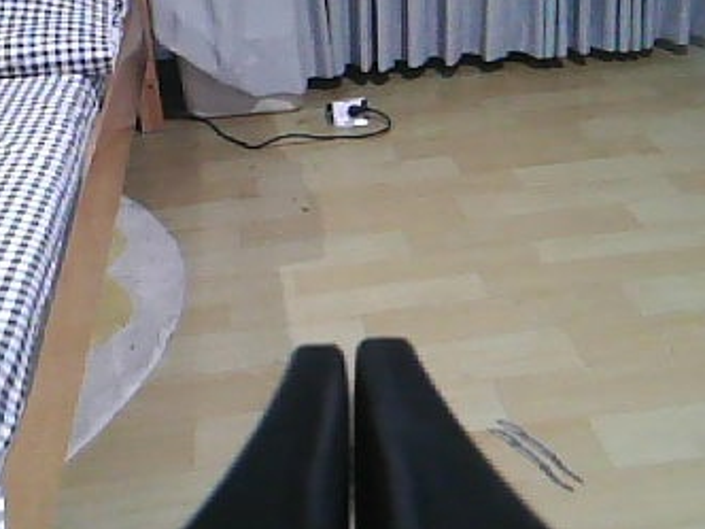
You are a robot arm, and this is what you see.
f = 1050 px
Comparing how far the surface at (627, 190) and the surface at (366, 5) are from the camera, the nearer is the surface at (627, 190).
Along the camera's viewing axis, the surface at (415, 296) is 1.91 m out.
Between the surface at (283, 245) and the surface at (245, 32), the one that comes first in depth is the surface at (283, 245).
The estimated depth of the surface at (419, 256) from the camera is 2.04 m.
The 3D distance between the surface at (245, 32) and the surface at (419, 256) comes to 1.02 m.
